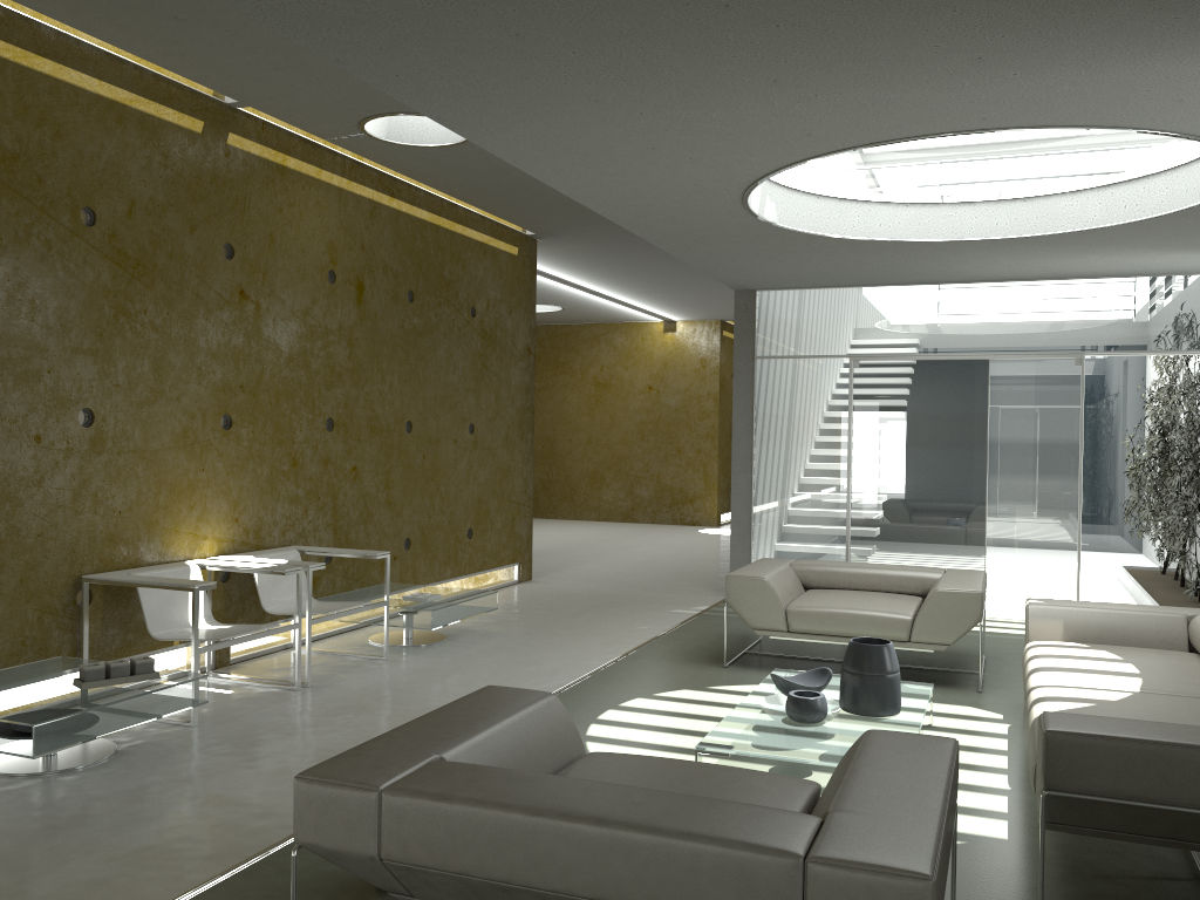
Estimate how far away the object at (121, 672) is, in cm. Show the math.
Endpoints: (74, 684), (158, 672)
Real size ~ 36.8 cm
Size in pixels = sqrt((158 - 74)**2 + (684 - 672)**2) = 85 px
Focal length ~ 1040 px
Distance = focal length * real size / size in pixels = 1040 * 36.8 / 85 = 450.3 cm
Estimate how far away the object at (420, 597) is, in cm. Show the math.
Endpoints: (402, 597), (442, 596)
Real size ~ 27.0 cm
Size in pixels = sqrt((442 - 402)**2 + (597 - 596)**2) = 40 px
Distance = focal length * real size / size in pixels = 1040 * 27.0 / 40 = 702.0 cm
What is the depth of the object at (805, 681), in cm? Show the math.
Endpoints: (770, 676), (832, 673)
Real size ~ 29.0 cm
Size in pixels = sqrt((832 - 770)**2 + (676 - 673)**2) = 62 px
Distance = focal length * real size / size in pixels = 1040 * 29.0 / 62 = 486.5 cm
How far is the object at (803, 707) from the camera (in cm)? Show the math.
Endpoints: (785, 706), (828, 707)
Real size ~ 18.3 cm
Size in pixels = sqrt((828 - 785)**2 + (707 - 706)**2) = 43 px
Distance = focal length * real size / size in pixels = 1040 * 18.3 / 43 = 442.6 cm
